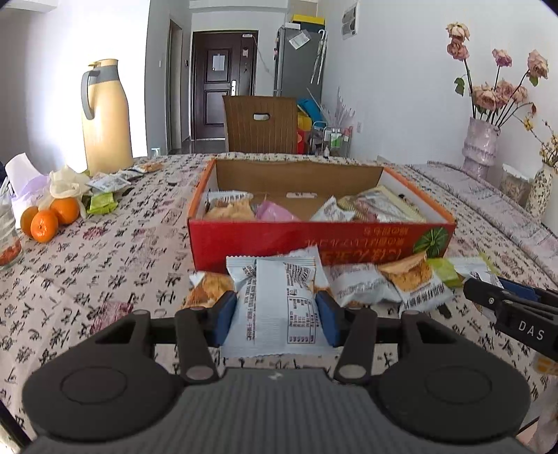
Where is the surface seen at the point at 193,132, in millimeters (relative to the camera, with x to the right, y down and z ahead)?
(-1525, -1825, 4321)

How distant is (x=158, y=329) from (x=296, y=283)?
0.082m

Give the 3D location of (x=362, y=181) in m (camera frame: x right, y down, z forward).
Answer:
(0.165, -0.100, 0.480)

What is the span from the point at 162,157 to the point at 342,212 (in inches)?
23.91

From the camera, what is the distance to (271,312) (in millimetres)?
130

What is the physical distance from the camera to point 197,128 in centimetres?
436.2

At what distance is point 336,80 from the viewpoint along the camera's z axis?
7.645ft

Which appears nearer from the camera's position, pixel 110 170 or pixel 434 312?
pixel 434 312

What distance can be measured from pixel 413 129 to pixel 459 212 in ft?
3.169

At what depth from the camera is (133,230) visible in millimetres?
347

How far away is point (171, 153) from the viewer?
3.369m

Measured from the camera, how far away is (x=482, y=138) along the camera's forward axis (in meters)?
0.620

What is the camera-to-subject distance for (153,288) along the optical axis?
252 millimetres

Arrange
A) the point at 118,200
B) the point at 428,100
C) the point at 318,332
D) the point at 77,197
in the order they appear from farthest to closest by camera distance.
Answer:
1. the point at 428,100
2. the point at 118,200
3. the point at 77,197
4. the point at 318,332

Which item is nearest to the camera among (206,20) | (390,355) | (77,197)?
(390,355)

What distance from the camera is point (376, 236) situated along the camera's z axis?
0.272 meters

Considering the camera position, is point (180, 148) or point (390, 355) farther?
point (180, 148)

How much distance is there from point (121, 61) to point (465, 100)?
2.937 meters

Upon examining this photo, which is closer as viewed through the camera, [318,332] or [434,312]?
[318,332]

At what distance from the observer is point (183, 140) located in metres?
3.976

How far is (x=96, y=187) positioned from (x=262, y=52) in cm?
464.7

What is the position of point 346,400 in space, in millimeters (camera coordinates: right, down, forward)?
(16, 38, 49)

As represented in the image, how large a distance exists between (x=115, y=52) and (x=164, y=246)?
2881 mm
